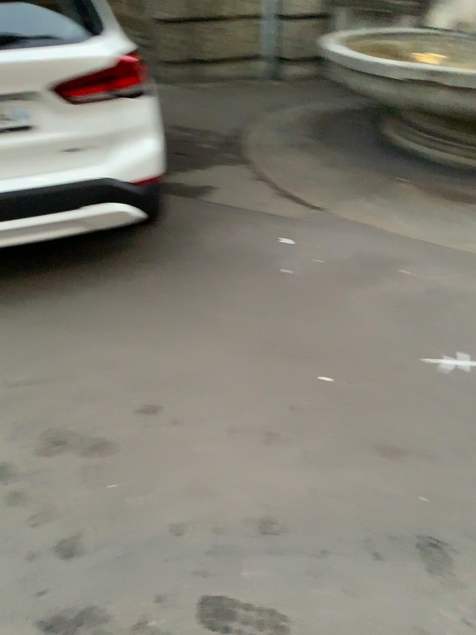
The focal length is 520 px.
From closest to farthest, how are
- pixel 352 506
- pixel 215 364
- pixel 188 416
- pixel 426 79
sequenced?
1. pixel 352 506
2. pixel 188 416
3. pixel 215 364
4. pixel 426 79

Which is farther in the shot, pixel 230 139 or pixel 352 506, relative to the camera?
pixel 230 139

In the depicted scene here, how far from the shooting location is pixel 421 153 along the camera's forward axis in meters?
4.19

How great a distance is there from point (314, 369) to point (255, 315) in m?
0.46

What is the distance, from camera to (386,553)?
56.4 inches

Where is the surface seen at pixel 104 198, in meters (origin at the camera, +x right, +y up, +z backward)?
(-0.65, 0.55, -2.56)

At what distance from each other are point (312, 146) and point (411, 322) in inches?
109

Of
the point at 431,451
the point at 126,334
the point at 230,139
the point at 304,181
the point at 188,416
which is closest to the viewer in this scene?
the point at 431,451

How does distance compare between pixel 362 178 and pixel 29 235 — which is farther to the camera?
pixel 362 178

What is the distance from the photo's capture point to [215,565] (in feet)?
4.61

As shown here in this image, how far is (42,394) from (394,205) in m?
2.56

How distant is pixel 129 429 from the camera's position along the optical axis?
6.02 feet

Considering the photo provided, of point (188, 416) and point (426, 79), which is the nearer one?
point (188, 416)

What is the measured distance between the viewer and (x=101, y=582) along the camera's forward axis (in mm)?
1369

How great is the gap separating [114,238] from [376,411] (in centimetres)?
199

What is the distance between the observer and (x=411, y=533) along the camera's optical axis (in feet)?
4.86

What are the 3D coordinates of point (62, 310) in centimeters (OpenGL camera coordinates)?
(-84, 0, -250)

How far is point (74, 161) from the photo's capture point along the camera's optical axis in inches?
97.0

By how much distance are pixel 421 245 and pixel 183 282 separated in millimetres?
1397

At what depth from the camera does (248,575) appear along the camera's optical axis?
1384 mm

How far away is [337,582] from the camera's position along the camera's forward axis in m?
1.37

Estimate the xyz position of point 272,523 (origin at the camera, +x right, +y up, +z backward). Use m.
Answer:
(0.10, -0.61, -1.51)

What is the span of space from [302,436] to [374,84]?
9.30 feet
